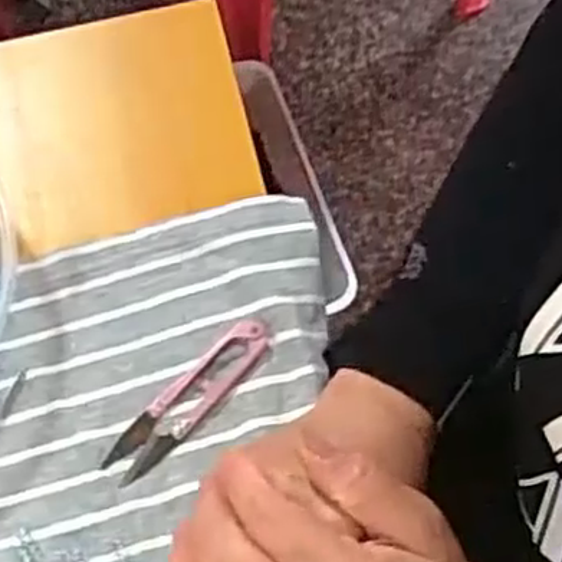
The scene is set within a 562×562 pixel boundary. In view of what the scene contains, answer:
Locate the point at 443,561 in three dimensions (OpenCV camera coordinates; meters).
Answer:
(0.063, 0.109, 0.369)

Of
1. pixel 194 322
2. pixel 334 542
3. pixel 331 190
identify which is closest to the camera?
pixel 334 542

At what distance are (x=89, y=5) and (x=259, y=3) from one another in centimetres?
32.5

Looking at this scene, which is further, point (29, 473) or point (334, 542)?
point (29, 473)

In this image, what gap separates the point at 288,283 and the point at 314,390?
59 millimetres

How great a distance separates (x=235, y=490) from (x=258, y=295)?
0.471 ft

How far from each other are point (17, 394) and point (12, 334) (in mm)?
33

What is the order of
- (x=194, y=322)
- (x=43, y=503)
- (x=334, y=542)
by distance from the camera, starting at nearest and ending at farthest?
1. (x=334, y=542)
2. (x=43, y=503)
3. (x=194, y=322)

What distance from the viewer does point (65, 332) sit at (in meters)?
0.48

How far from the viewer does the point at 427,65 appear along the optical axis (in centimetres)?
123.2

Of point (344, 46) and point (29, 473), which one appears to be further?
point (344, 46)

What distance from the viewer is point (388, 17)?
50.12 inches

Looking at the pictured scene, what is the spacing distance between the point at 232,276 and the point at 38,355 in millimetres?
108

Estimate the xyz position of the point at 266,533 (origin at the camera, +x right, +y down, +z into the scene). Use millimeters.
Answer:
(-5, 96, 358)

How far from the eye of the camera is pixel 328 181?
1.17 m

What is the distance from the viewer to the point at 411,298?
461mm

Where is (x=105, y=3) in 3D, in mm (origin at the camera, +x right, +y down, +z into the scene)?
(-232, -361, 1295)

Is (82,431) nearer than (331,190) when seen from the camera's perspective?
Yes

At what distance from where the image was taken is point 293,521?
362 millimetres

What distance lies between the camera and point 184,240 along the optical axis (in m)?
0.51

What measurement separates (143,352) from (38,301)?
63 millimetres

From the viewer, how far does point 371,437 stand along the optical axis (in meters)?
0.43

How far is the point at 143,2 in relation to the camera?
4.294ft
